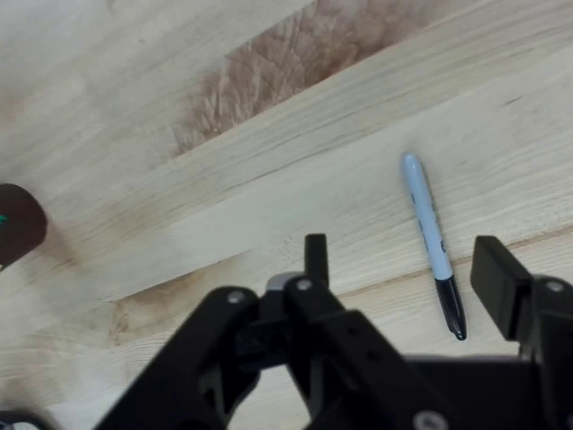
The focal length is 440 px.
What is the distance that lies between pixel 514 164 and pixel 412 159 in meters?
0.06

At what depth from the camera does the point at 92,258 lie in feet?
1.31

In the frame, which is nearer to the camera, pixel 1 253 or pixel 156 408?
pixel 156 408

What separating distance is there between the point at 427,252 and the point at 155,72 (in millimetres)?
225

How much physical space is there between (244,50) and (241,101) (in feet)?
0.11

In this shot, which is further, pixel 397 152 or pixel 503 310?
pixel 397 152

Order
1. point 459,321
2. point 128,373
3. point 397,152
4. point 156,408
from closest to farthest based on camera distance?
point 156,408
point 397,152
point 459,321
point 128,373

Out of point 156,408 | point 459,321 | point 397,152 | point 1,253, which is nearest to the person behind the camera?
point 156,408

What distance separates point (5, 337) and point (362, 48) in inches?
18.28

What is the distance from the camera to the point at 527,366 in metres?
0.09

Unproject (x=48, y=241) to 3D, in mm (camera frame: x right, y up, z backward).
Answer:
(-211, -24, -409)

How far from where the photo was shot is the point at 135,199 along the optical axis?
1.180 feet

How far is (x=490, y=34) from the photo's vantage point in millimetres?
237

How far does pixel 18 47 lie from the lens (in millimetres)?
341

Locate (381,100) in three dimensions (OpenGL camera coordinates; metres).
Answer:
(0.059, 0.072, -0.269)

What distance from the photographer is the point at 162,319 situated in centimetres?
40.1

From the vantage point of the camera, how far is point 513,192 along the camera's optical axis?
0.26 m

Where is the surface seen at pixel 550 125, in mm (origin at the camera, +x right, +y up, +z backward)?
(153, 52, -243)

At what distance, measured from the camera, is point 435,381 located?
8.7 cm

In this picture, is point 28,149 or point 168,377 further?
point 28,149

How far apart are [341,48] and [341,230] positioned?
121 mm

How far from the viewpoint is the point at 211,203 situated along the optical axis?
1.108ft

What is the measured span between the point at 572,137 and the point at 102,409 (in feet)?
1.64
